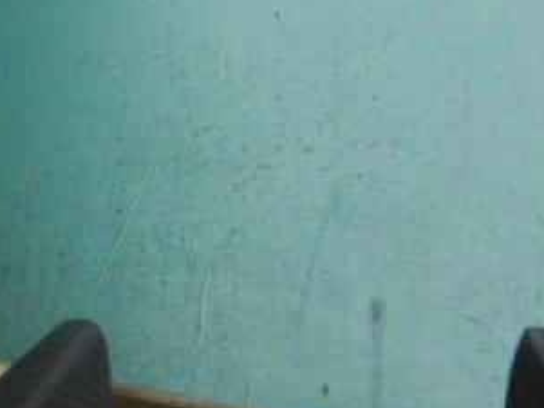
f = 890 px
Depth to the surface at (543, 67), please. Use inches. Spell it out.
Sixteen inches.
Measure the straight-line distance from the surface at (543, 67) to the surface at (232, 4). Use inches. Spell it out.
Six inches.
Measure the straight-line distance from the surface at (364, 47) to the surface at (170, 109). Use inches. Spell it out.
Four inches.
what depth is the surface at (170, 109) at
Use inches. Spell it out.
Sixteen inches.
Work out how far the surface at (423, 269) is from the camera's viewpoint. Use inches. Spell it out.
Fifteen inches.
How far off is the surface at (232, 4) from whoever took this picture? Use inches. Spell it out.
Sixteen inches.
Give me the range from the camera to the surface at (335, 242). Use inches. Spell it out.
Fifteen inches.
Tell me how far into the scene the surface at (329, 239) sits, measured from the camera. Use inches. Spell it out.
Fifteen inches.
